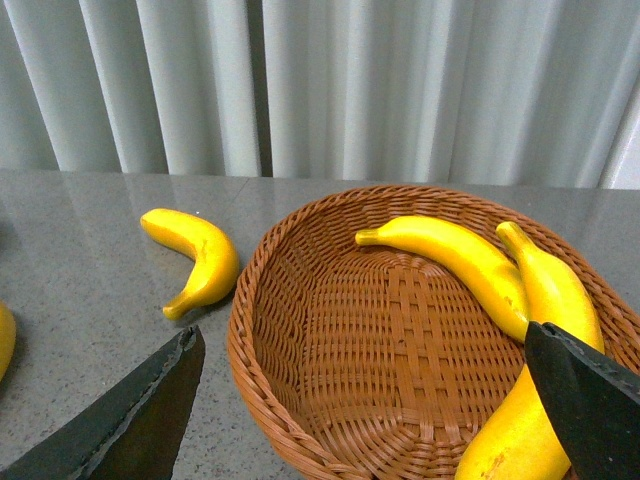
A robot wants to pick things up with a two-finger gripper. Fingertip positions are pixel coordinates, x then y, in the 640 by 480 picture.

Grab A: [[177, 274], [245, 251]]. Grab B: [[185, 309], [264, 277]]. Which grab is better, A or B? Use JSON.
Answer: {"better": "A", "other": "finger_hits_object"}

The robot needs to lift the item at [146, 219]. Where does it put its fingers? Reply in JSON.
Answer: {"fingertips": [[164, 264], [239, 244]]}

